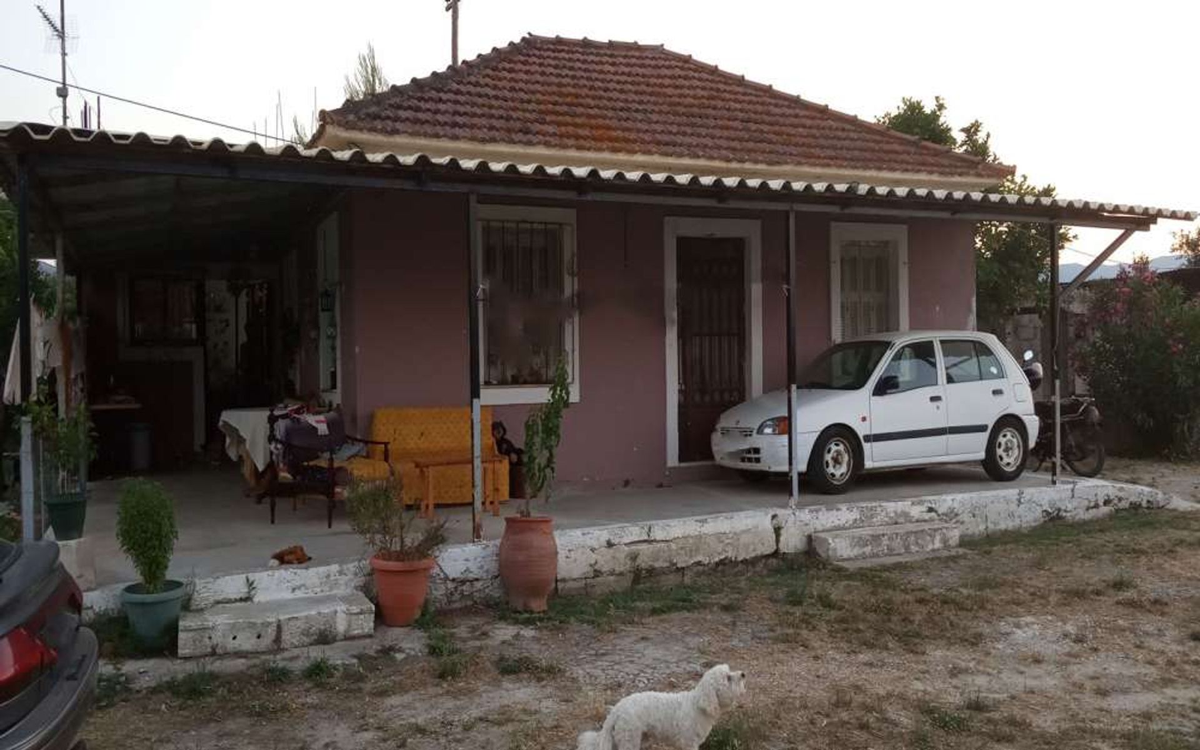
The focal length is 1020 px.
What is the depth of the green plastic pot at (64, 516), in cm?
607.8
